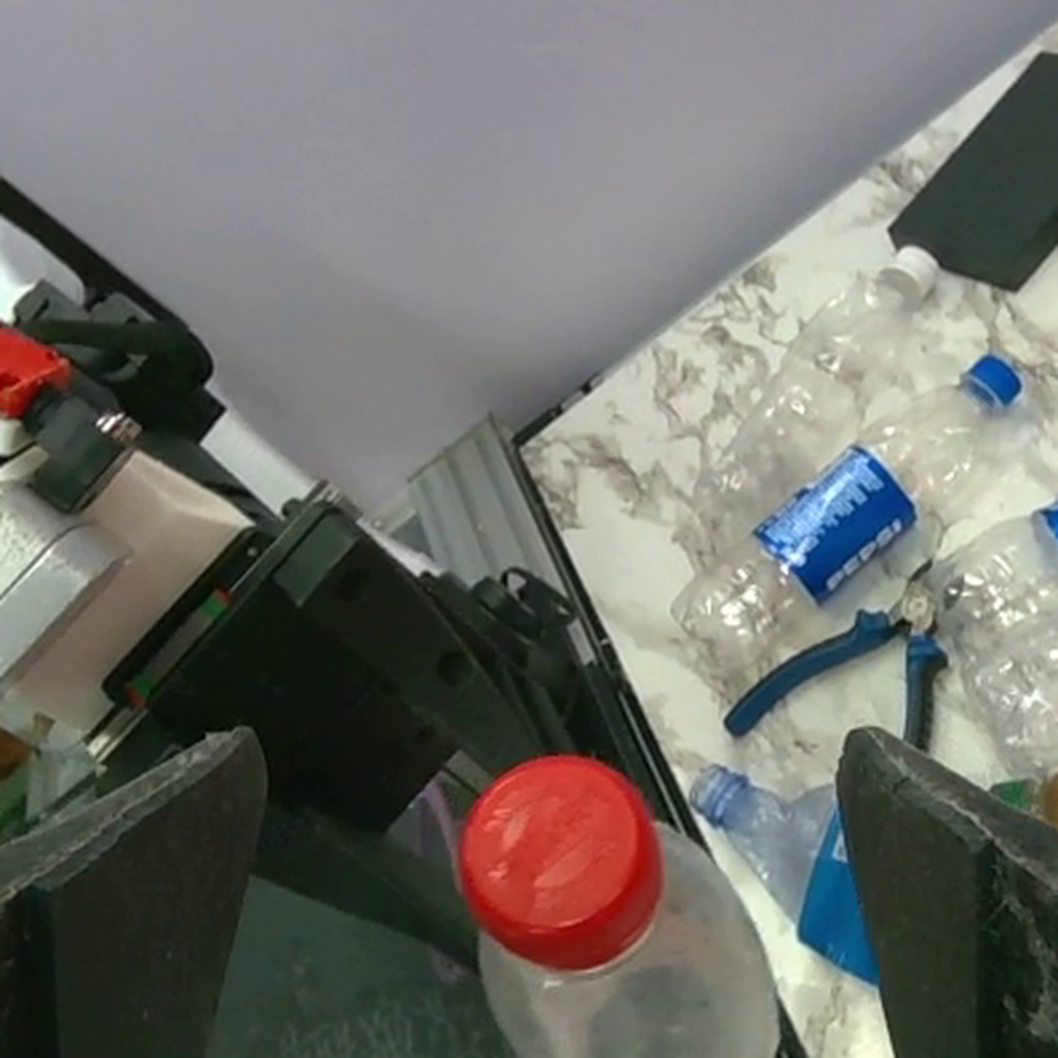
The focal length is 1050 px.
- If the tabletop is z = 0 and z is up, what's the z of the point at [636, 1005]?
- It's 354 mm up.
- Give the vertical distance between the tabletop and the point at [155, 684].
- It's 401 mm up.
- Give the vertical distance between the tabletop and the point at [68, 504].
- Its height is 445 mm.
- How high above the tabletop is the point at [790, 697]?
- Its height is 0 mm.
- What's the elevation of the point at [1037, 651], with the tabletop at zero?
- It's 18 mm up.
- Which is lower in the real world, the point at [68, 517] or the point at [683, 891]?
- The point at [683, 891] is lower.
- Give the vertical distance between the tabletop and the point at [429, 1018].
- It's 0 mm up.
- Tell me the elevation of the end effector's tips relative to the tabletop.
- The drop is 407 mm.
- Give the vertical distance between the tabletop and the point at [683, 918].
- It's 357 mm up.
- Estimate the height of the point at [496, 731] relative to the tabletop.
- It's 341 mm up.
